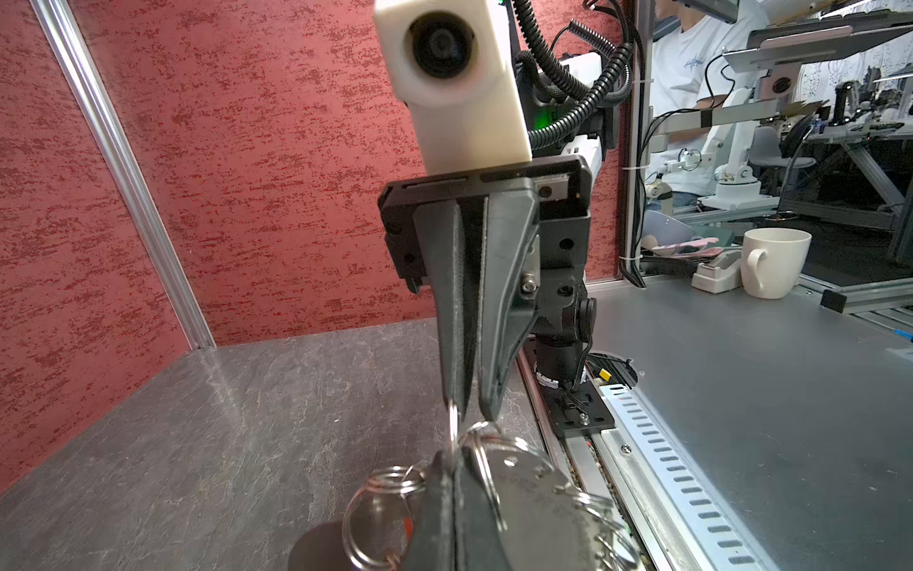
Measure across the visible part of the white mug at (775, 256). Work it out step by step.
Actual size ≈ 11.6 cm
Edges: (771, 299), (778, 228)
Apparent size = √((778 − 771)² + (299 − 228)²) = 71 px
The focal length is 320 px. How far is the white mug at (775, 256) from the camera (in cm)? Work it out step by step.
Depth = focal length × actual size / apparent size = 320 × 11.6 / 71 = 52.3 cm
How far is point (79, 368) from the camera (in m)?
0.54
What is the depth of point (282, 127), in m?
0.64
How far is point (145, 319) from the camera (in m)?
0.66
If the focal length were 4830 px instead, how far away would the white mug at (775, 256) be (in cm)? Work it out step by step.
Depth = focal length × actual size / apparent size = 4830 × 11.6 / 71 = 789.1 cm
